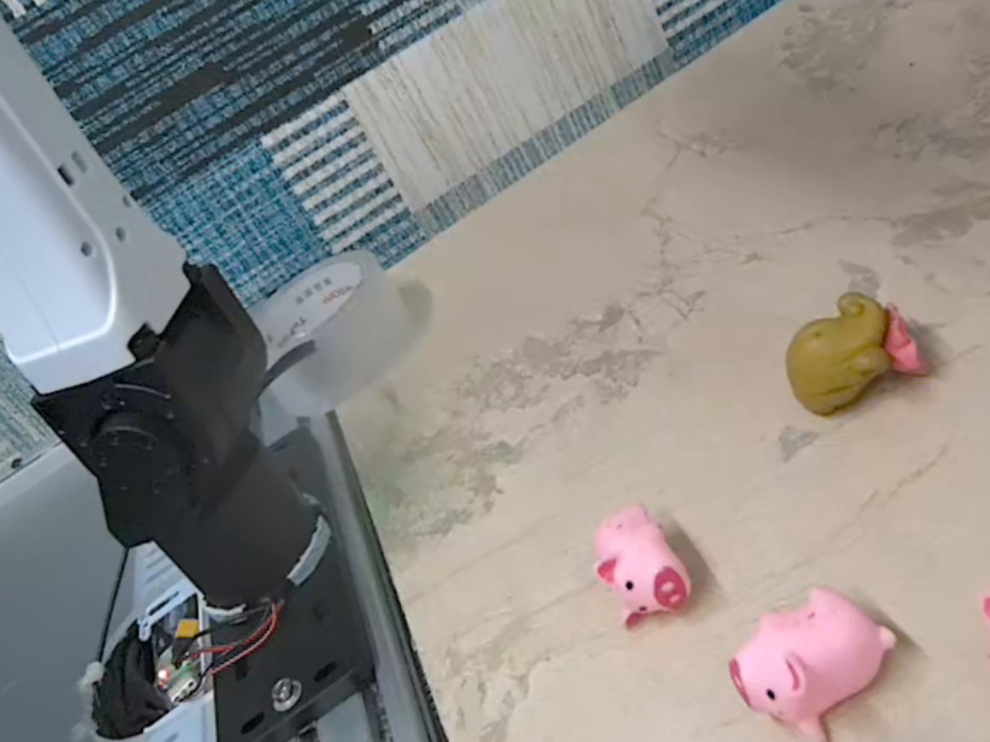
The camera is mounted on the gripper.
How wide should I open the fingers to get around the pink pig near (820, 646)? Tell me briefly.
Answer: 3.5 cm wide.
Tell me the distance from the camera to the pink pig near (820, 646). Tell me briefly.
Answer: Its depth is about 29.5 cm.
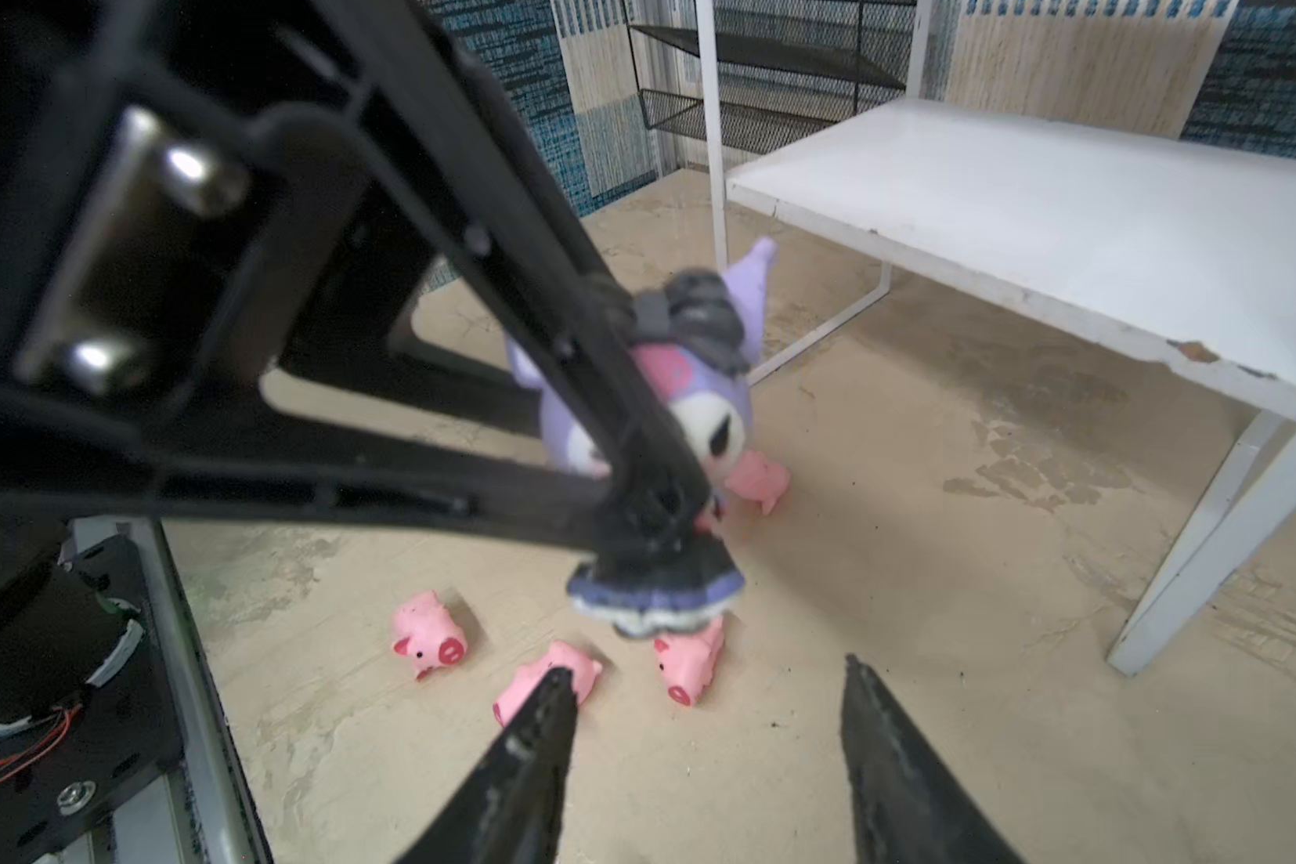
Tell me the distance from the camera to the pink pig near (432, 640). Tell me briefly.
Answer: Its depth is about 27.6 cm.
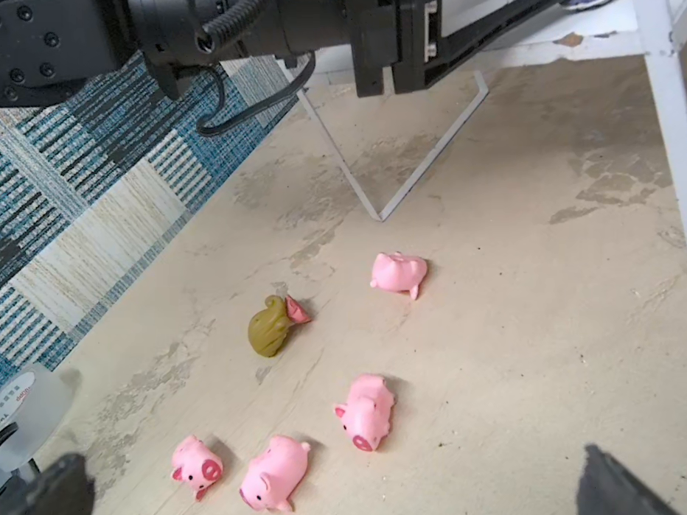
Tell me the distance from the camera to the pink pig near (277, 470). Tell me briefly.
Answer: Its depth is about 32.1 cm.
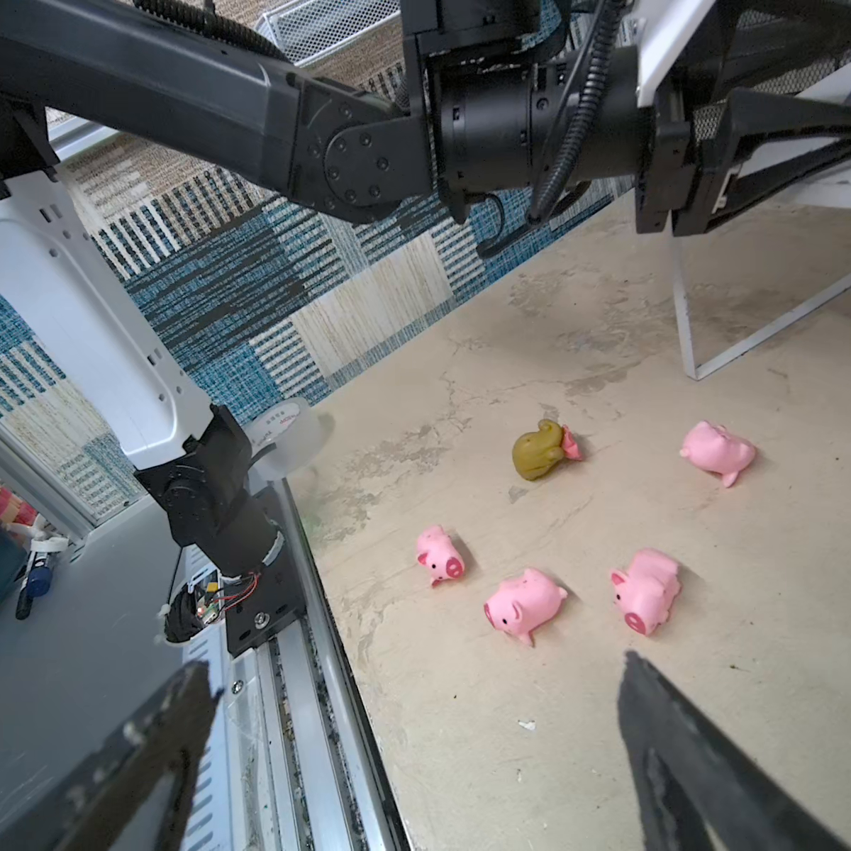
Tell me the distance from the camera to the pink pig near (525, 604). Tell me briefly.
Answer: Its depth is about 29.4 cm.
